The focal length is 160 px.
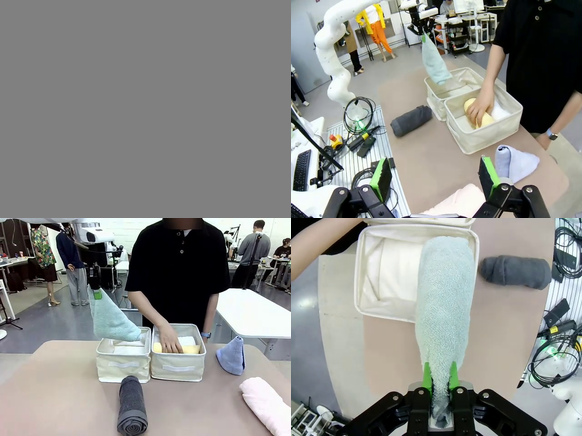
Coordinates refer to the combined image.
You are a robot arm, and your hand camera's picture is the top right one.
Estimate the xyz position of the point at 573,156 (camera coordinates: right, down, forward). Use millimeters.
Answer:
(1527, 493, 1335)

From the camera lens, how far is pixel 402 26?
395.5 centimetres

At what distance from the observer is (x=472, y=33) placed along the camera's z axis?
10.725 feet

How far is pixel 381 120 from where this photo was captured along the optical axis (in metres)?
1.088

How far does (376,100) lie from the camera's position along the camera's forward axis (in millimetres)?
2544

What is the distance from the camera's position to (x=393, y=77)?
2992mm

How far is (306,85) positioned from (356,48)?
190.7 centimetres

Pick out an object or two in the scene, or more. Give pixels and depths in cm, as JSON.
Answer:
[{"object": "pink roll", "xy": [457, 203], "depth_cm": 47.3}]

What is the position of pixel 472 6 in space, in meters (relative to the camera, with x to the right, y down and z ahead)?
(0.702, -2.076, 2.721)

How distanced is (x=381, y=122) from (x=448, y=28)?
2.586 m

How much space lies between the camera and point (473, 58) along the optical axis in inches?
123.06

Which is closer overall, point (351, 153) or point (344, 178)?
point (344, 178)

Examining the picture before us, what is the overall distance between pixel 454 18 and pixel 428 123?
2.779m

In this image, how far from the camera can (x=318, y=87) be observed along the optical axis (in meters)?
3.421

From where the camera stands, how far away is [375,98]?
2585 mm

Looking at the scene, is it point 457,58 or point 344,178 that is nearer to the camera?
point 344,178

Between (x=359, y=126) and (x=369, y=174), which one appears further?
(x=359, y=126)

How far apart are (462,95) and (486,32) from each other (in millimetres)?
3433
